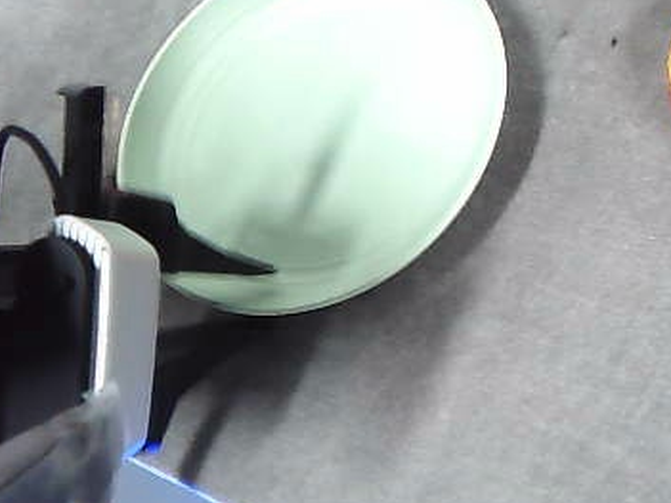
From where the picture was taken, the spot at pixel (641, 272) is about 33.5 cm away.
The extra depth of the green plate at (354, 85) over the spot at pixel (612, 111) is 6.5 cm.
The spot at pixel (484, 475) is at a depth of 33.3 cm.
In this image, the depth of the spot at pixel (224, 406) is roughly 39.5 cm.
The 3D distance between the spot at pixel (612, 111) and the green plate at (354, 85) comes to 13.1 cm.
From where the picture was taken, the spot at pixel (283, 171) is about 43.2 cm away.
